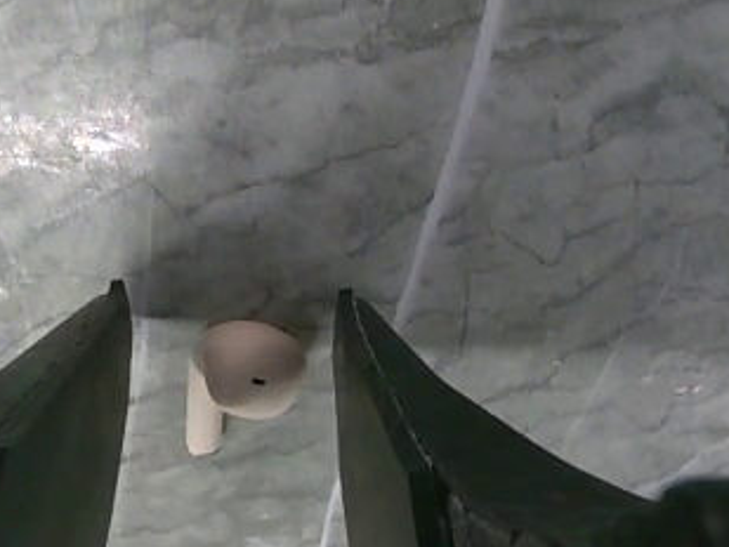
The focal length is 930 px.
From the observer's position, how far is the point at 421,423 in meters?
0.09

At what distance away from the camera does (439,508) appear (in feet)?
0.24

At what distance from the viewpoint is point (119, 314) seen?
0.14 m

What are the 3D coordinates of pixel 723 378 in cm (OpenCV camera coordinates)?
(5.7, 1.7, 15.7)

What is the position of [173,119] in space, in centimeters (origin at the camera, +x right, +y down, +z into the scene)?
(-2.8, -2.3, 13.4)

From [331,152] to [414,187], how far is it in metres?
0.01

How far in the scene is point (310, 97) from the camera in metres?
0.13

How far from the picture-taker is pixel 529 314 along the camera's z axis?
0.15m

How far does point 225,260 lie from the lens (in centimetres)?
14.7

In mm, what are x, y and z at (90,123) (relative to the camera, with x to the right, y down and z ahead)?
(-41, -22, 135)

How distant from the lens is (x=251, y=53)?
0.422ft

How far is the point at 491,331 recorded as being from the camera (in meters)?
0.15

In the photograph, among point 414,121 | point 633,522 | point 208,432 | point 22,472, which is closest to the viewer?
point 633,522

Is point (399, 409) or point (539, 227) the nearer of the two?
point (399, 409)

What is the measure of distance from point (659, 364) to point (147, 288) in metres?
0.08

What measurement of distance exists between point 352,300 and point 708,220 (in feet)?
0.18

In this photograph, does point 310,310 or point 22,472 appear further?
point 310,310

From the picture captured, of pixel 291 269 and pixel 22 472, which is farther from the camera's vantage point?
pixel 291 269

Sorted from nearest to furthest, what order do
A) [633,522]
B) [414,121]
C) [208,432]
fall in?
1. [633,522]
2. [414,121]
3. [208,432]

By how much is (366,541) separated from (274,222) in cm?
5.3

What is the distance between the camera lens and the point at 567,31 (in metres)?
0.13

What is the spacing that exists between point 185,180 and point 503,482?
0.08 metres
